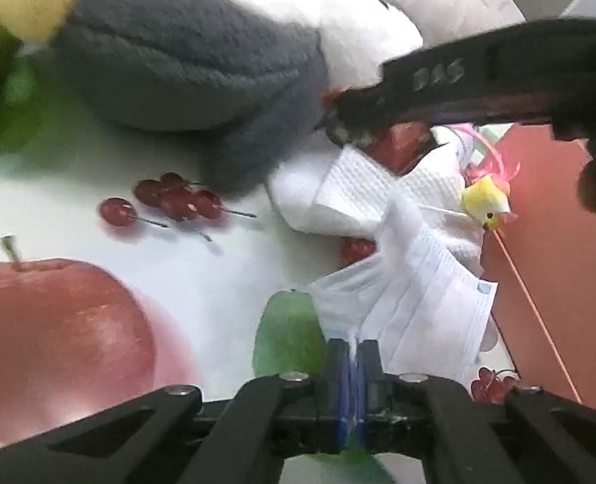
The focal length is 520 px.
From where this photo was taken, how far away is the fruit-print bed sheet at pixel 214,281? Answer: 24.4 cm
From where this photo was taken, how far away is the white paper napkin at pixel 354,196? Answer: 31.7 cm
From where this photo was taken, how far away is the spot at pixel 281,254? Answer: 28.1 cm
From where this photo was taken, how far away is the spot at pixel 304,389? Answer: 10.7 cm
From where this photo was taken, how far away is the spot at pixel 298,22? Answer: 27.3 cm
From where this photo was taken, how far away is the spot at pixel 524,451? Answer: 8.2 cm
